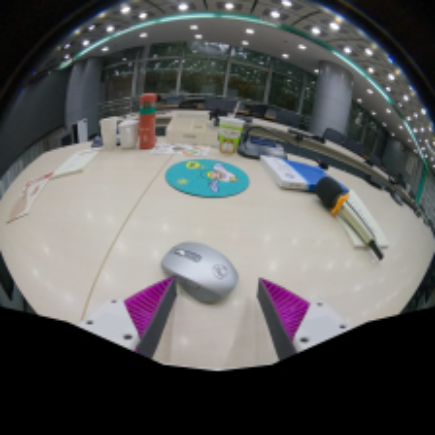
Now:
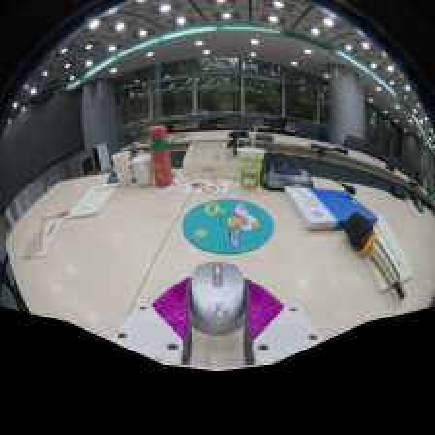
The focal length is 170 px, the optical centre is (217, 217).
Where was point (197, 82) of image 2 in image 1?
[183, 64]
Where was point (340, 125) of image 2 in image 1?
[322, 118]
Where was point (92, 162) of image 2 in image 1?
[71, 138]
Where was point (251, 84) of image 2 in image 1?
[237, 70]
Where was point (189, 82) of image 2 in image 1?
[175, 63]
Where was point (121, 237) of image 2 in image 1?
[106, 186]
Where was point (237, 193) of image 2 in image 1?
[216, 156]
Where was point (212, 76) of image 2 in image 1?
[199, 60]
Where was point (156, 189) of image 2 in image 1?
[139, 150]
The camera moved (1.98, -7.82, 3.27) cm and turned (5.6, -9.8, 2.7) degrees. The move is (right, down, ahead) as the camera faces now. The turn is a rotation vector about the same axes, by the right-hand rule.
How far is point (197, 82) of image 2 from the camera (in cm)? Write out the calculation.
Match in image 1: (183, 64)
Lens distortion: too large to triangulate
Estimated depth ≈ 381.9 cm
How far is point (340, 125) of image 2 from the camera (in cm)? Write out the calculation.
Match in image 1: (322, 118)
Lens distortion: too large to triangulate
Estimated depth ≈ 252.8 cm
